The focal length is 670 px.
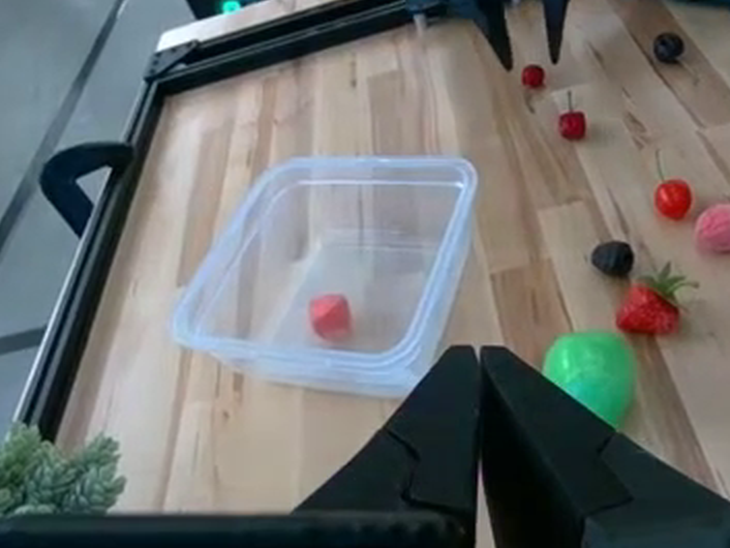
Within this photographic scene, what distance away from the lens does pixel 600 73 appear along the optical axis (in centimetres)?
57.6

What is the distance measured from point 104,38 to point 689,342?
3591 mm

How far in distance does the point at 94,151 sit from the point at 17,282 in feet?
5.794

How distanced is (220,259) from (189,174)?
0.776ft

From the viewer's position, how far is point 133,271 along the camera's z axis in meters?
0.594

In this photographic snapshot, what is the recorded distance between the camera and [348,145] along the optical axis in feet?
2.042

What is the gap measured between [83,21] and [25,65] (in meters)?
0.405

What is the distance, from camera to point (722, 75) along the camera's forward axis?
20.61 inches

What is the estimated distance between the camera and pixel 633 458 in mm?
67

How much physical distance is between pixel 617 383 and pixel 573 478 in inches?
11.74

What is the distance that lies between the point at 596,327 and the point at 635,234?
0.273 feet

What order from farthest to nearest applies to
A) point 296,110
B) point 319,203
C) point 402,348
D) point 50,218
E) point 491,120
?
point 50,218 → point 296,110 → point 491,120 → point 319,203 → point 402,348

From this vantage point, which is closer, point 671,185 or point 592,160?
point 671,185

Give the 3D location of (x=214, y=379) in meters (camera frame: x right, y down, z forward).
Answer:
(-0.104, 0.073, 0.480)

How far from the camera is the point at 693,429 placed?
1.118 ft

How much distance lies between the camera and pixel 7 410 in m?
1.837

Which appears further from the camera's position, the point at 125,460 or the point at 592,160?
the point at 592,160

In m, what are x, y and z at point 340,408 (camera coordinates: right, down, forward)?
(-0.015, 0.085, 0.428)

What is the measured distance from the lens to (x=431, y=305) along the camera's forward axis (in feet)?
1.259

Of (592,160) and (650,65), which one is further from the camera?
(650,65)

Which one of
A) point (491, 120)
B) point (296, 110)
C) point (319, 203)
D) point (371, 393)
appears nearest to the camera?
point (371, 393)

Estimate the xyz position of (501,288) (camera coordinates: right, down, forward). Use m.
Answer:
(0.093, 0.010, 0.450)

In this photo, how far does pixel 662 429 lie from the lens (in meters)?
0.346
